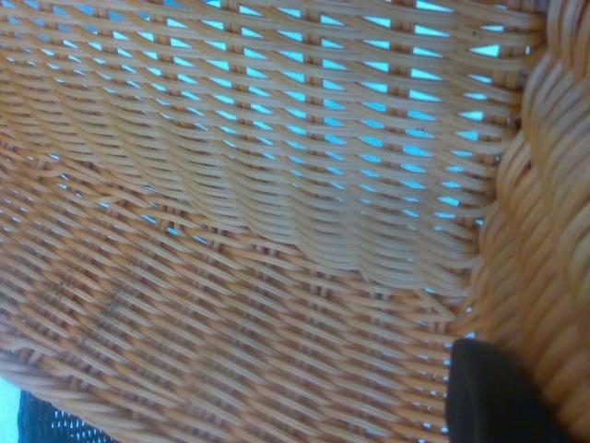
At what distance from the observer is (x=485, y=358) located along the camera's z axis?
11.1cm

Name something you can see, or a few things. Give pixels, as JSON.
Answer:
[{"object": "brown basket", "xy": [230, 276]}]

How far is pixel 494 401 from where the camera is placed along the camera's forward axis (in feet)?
0.315
